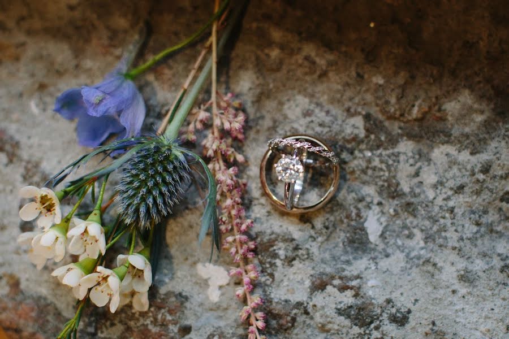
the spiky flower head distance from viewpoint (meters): 0.182
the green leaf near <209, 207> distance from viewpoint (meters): 0.178
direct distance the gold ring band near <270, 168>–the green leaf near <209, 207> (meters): 0.028
